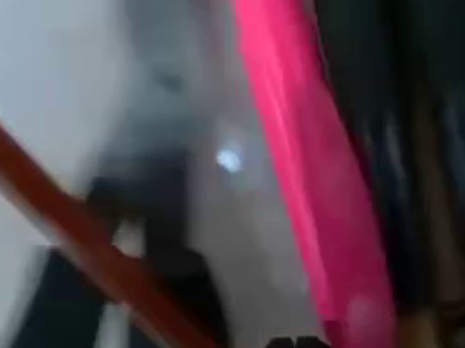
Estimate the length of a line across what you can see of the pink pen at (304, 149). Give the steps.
Physical span: about 1.4 cm
Opposite edges: (274, 158), (349, 137)
Span in pixels = sqrt((349 - 274)^2 + (158 - 137)^2) = 78 px
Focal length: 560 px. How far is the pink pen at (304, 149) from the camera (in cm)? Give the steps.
Distance from the camera = focal length * physical span / span in pixels = 560 * 1.4 / 78 = 10.1 cm
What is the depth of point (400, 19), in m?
0.091
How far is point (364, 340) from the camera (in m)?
0.107
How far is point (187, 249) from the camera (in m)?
0.125
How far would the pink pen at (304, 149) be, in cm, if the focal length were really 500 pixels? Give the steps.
Distance from the camera = focal length * physical span / span in pixels = 500 * 1.4 / 78 = 9.0 cm
